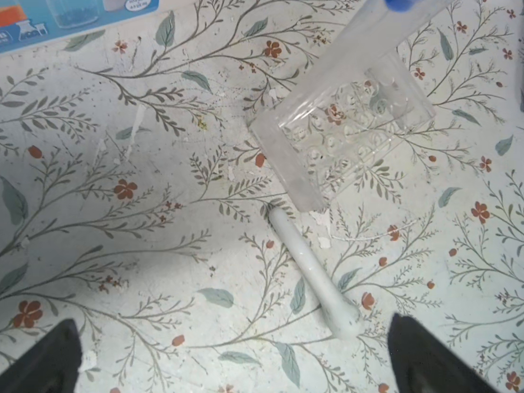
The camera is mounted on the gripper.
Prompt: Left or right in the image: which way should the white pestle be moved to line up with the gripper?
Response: left

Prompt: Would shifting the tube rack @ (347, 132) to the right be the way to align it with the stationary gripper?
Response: No.

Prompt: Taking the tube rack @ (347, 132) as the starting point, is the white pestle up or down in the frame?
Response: down

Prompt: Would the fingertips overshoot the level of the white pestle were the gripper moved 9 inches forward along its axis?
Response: Yes.

